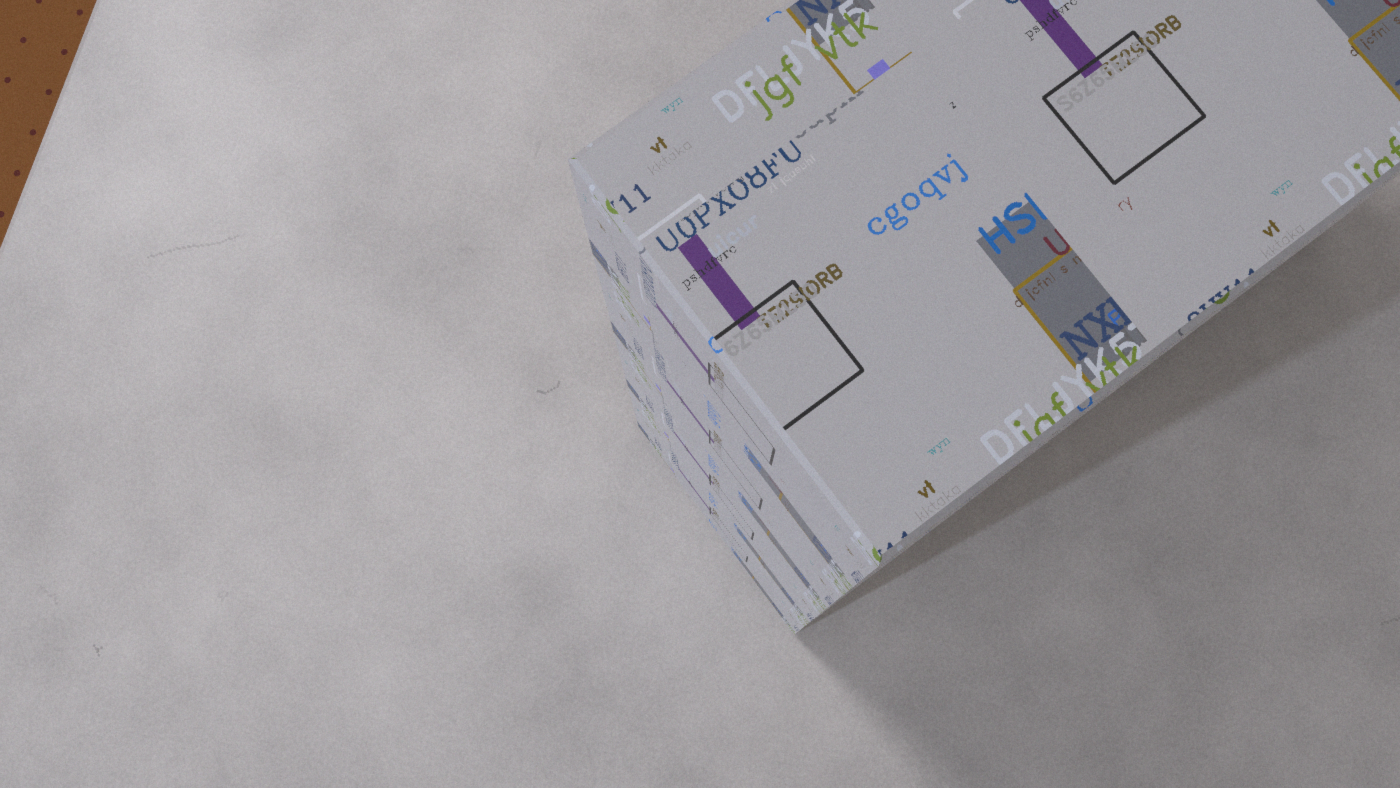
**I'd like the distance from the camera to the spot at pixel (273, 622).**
In camera coordinates, the spot at pixel (273, 622) has a depth of 38.5 cm.

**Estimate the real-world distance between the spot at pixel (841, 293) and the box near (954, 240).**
From the spot at pixel (841, 293) to the box near (954, 240) it is 1.5 cm.

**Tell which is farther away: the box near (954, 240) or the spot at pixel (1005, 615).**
As for the box near (954, 240) and the spot at pixel (1005, 615), the farther away is the spot at pixel (1005, 615).

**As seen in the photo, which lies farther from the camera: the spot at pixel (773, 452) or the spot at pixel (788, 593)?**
Of the spot at pixel (773, 452) and the spot at pixel (788, 593), the more distant from the viewpoint is the spot at pixel (788, 593).

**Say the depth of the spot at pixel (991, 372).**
By my estimate, the spot at pixel (991, 372) is 19.2 cm from the camera.

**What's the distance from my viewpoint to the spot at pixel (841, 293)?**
The spot at pixel (841, 293) sits 19.4 cm from the camera.

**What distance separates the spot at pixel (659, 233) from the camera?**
The distance from the camera to the spot at pixel (659, 233) comes out to 19.5 cm.

